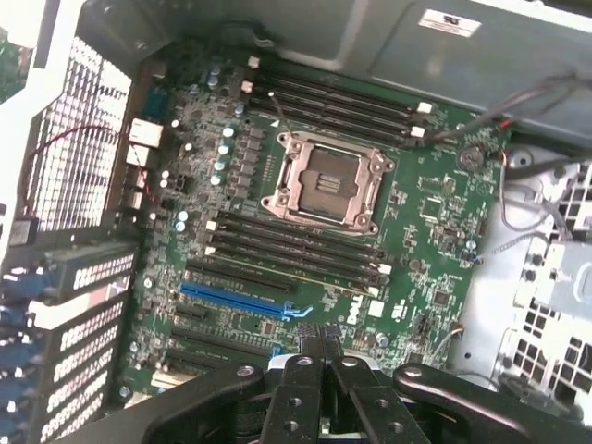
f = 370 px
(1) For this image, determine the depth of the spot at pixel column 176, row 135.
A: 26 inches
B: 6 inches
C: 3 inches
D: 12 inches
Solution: D: 12 inches
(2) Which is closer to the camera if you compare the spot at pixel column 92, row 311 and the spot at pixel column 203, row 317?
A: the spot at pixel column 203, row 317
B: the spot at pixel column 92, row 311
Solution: B: the spot at pixel column 92, row 311
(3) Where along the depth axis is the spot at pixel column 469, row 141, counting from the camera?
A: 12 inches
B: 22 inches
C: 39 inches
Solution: A: 12 inches
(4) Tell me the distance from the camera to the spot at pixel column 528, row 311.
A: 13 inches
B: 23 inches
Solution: A: 13 inches
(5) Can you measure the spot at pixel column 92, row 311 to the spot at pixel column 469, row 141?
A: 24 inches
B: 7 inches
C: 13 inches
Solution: C: 13 inches
